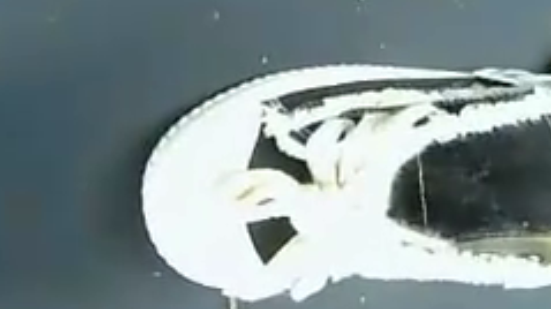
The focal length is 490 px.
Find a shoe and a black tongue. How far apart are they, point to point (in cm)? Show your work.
Shoe: at (312, 178), depth ≈ 18.9 cm
Black tongue: at (501, 183), depth ≈ 17.1 cm
Gap across the image ≈ 7.0 cm
Depth gap = 18.9 - 17.1 = 1.8 cm
Total distance = √(gap across the image² + depth gap²) = √(7.0² + 1.8²) = 7.2 cm
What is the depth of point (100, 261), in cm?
23.7
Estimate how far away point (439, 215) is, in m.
0.17
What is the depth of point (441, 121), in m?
0.17
